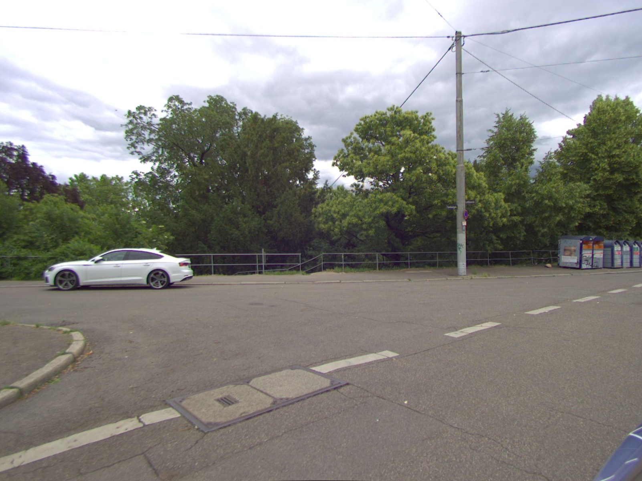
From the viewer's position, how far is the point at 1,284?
14642 mm

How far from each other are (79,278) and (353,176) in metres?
16.7

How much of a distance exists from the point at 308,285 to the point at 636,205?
27765mm

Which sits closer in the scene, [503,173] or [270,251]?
[270,251]

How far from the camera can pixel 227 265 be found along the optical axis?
76.5 ft

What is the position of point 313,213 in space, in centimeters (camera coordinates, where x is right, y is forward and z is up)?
(-43, 2321, 151)

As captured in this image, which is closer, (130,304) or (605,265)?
(130,304)

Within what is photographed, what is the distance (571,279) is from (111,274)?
691 inches

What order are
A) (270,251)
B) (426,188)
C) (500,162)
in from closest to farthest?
(426,188) < (270,251) < (500,162)

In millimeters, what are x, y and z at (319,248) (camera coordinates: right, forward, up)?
(-56, 23775, -450)

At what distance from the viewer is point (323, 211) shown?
22.7 metres

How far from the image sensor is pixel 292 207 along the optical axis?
22.6 metres

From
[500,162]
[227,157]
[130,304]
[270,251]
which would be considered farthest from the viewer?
[500,162]

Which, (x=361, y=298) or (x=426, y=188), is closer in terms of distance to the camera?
(x=361, y=298)

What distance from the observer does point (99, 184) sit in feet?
206

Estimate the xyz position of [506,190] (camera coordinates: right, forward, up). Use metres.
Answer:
(11.87, 25.48, 3.10)

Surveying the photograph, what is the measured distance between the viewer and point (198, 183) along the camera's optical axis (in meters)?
24.0

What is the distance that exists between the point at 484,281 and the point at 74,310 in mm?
13636

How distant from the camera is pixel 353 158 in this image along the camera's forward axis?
22192 mm

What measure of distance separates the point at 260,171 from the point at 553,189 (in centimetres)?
1744

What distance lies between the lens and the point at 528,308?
8.84m

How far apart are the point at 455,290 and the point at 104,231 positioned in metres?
15.4

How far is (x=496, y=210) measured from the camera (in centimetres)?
2201
